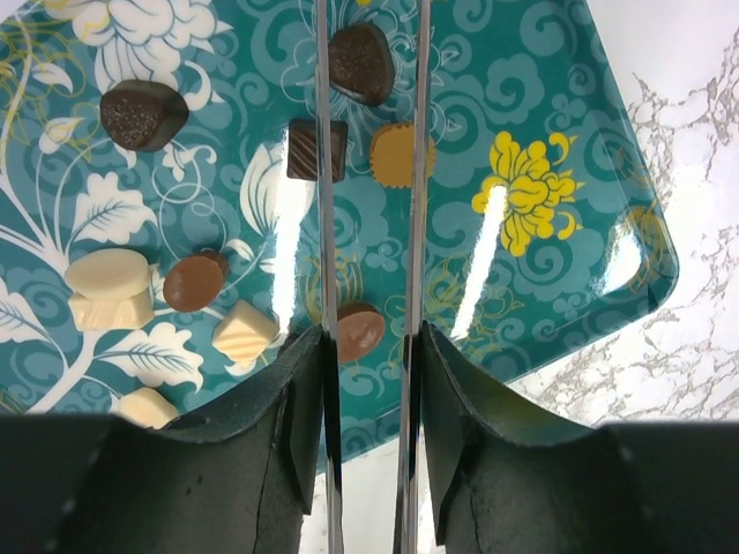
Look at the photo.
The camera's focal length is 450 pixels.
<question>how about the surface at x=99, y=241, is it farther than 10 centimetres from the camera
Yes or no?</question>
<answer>Yes.</answer>
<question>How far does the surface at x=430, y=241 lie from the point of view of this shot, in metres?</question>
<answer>0.230 metres.</answer>
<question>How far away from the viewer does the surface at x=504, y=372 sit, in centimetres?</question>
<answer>25.4 centimetres.</answer>
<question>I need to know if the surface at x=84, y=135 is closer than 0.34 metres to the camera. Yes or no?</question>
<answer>Yes.</answer>
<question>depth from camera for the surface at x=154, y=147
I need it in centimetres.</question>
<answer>20.4 centimetres.</answer>
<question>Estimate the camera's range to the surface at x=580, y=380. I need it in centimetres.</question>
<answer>27.1 centimetres.</answer>
